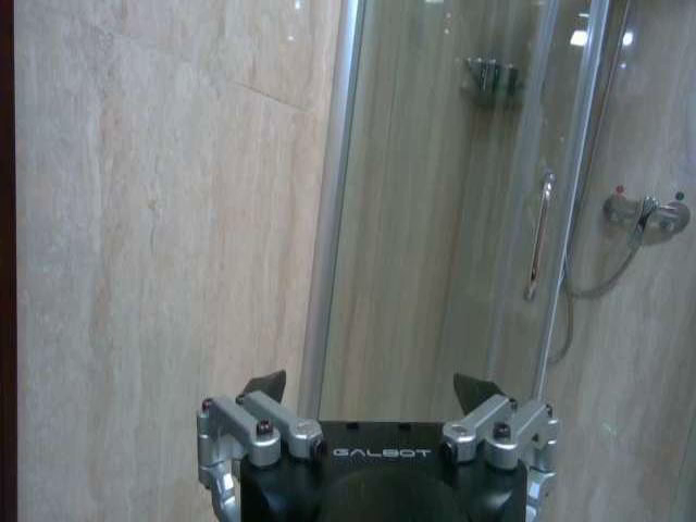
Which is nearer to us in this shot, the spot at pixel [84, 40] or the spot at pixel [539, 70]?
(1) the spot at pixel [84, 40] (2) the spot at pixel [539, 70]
(1)
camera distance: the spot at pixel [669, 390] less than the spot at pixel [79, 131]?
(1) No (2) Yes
(1)
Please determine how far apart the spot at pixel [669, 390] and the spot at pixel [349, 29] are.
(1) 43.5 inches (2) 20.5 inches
(1)
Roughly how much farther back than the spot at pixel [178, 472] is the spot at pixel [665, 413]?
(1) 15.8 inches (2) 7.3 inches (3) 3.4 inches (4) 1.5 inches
(1)
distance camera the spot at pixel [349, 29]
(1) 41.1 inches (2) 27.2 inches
(2)
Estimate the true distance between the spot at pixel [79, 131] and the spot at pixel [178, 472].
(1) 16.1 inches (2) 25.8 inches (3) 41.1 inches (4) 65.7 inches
(1)
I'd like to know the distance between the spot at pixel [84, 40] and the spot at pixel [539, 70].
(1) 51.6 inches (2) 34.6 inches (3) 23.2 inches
(3)
